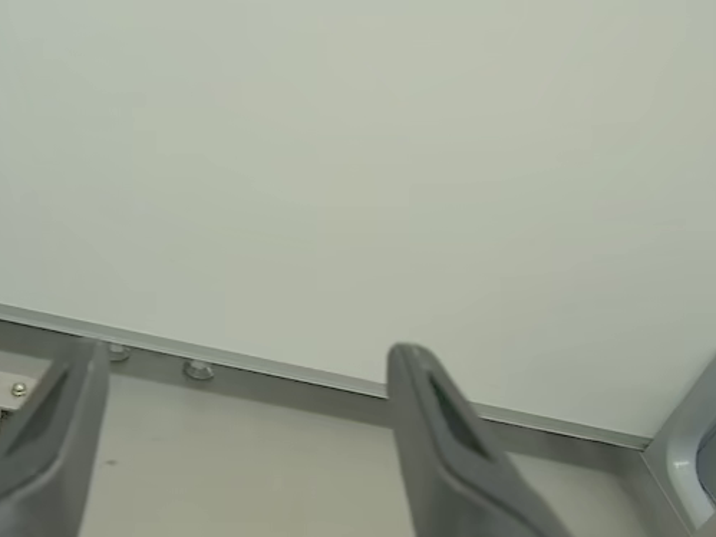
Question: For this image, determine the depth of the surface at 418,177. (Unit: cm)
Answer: Approximately 71.9 centimeters

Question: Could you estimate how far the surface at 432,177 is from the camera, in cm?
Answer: Approximately 72.1 centimeters

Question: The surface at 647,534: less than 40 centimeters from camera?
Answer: No

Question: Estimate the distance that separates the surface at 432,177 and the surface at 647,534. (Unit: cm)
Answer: Approximately 52.4 centimeters

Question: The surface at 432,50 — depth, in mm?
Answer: Approximately 667 millimeters

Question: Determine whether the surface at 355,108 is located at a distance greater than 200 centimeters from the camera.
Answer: No

